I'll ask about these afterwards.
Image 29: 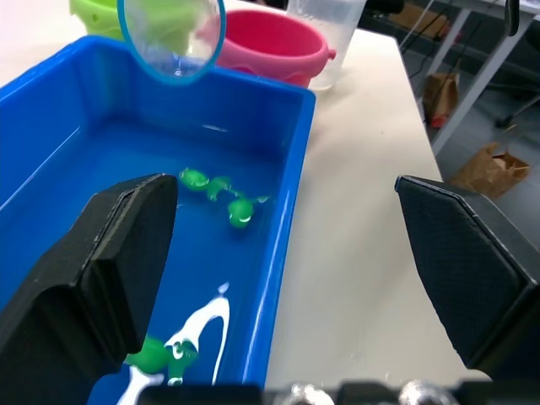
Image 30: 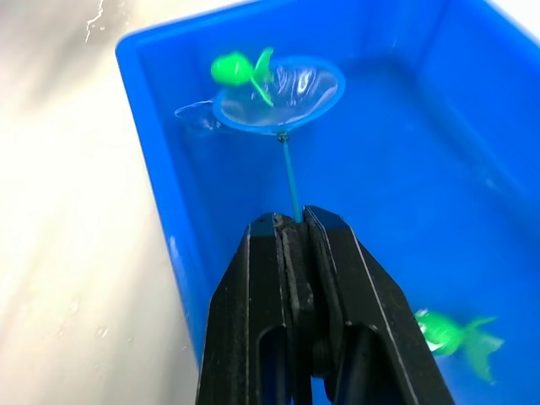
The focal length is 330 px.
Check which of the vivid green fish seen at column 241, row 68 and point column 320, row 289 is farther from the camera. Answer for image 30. The more distant is the vivid green fish seen at column 241, row 68.
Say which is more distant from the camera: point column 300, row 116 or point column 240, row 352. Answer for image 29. Point column 300, row 116.
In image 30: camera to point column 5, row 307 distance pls About 18.9 cm from the camera.
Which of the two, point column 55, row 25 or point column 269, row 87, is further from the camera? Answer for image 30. It would be point column 55, row 25.
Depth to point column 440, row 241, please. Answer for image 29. It's about 7.6 cm away.
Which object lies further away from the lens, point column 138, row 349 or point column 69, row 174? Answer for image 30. Point column 69, row 174 sits farther back.
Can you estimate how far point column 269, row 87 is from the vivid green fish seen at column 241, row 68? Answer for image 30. Just about 1.9 cm.
